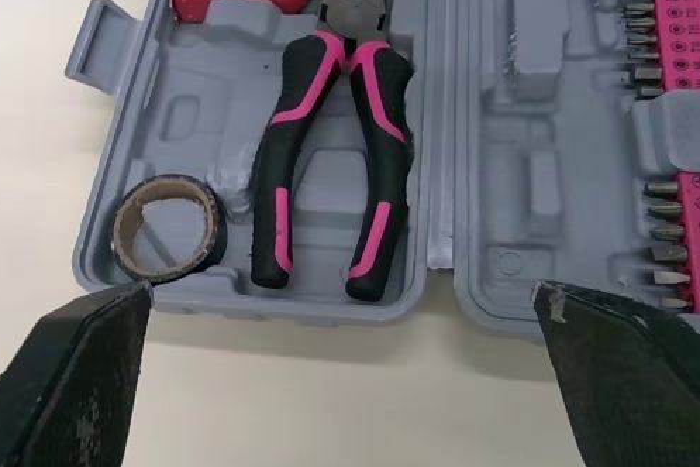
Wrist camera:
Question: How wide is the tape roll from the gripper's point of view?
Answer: 40 millimeters

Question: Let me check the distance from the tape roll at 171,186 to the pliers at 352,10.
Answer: 101 millimeters

